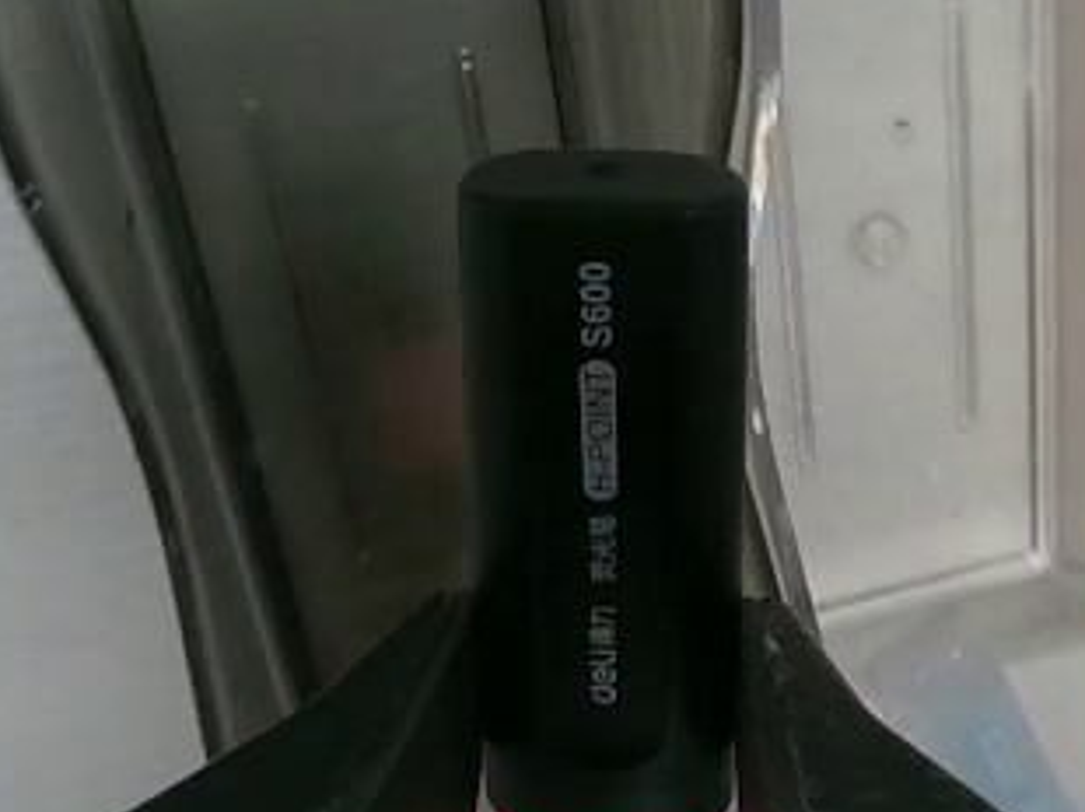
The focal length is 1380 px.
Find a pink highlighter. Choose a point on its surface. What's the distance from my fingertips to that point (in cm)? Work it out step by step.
Where the fingertips would meet: at (610, 630), depth ≈ 14.9 cm
Pink highlighter: at (603, 260), depth ≈ 11.8 cm
Forward = object depth - fingertip depth = 11.8 - 14.9 = -3.1 cm
Right of the fingertips ≈ 0.1 cm
Down from the fingertips ≈ -3.5 cm
Distance = √(forward² + right² + down²) = √((-3.1)² + 0.1² + (-3.5)²) = 4.7 cm
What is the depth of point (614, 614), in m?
0.129
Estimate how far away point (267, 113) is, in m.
0.203
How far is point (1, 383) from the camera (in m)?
0.208
